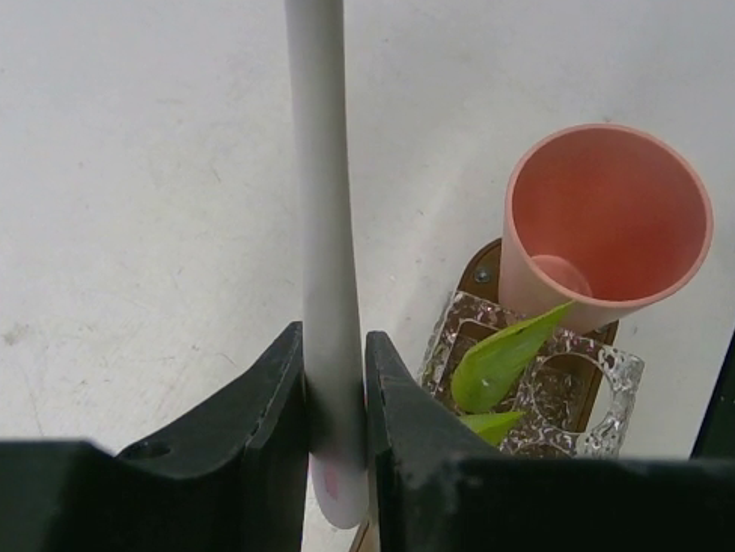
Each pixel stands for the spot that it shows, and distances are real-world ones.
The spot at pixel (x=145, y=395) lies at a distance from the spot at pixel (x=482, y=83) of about 0.342 m.
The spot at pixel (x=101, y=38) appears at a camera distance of 0.508 m.
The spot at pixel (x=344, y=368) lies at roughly 0.117 m from the camera.
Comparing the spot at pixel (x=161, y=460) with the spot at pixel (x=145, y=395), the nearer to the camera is the spot at pixel (x=161, y=460).
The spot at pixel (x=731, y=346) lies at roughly 0.389 m from the camera.
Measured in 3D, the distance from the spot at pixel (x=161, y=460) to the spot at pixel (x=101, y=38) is 0.538 m.
